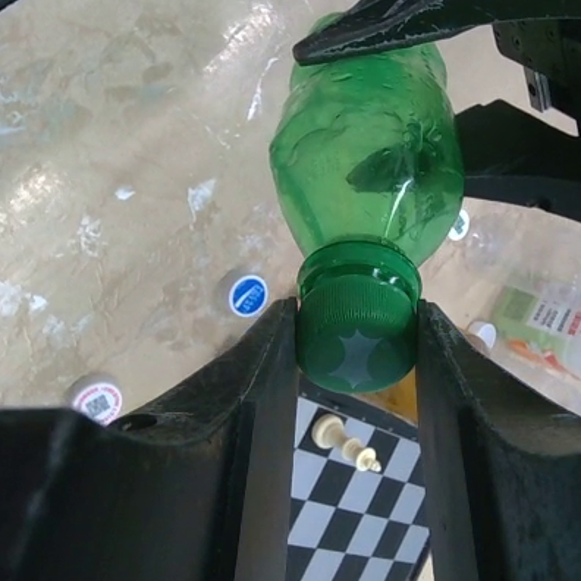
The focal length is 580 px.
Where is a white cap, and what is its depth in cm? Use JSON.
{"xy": [484, 330], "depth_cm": 56.6}
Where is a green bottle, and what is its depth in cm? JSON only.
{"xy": [367, 163], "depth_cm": 15.8}
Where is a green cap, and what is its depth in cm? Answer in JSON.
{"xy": [360, 288], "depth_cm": 13.3}
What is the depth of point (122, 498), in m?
0.031
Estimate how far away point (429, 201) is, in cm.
16.6
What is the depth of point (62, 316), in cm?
32.7
